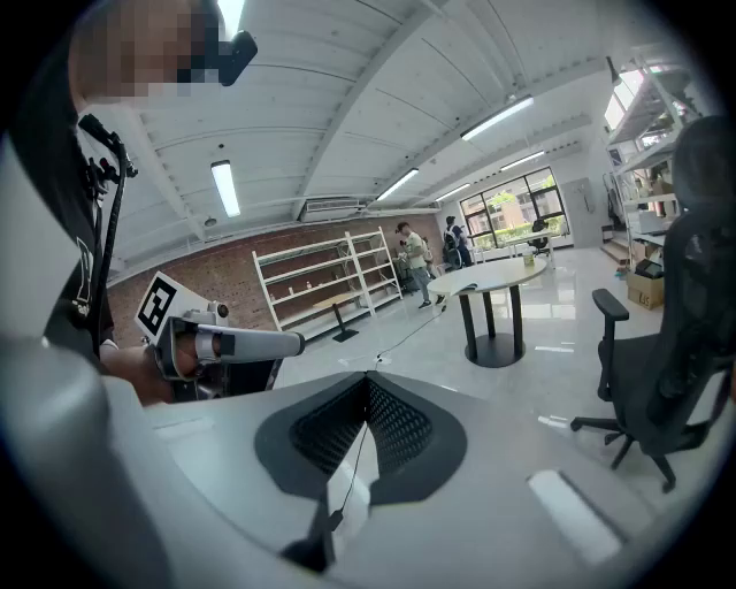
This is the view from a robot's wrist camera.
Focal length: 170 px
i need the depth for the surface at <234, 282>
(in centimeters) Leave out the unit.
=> 303.2
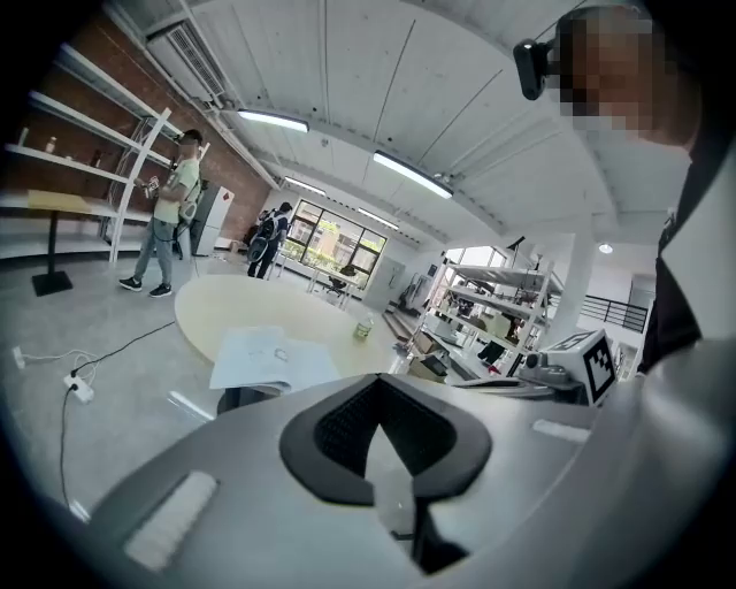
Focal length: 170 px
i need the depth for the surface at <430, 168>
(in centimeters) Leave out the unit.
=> 219.9
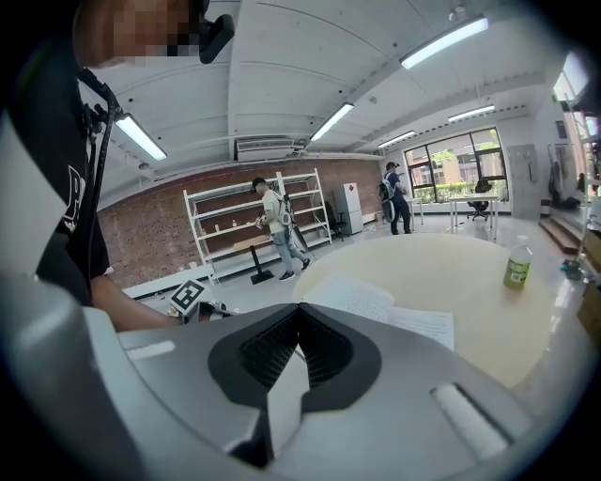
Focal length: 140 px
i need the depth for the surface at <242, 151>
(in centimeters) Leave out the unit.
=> 261.5
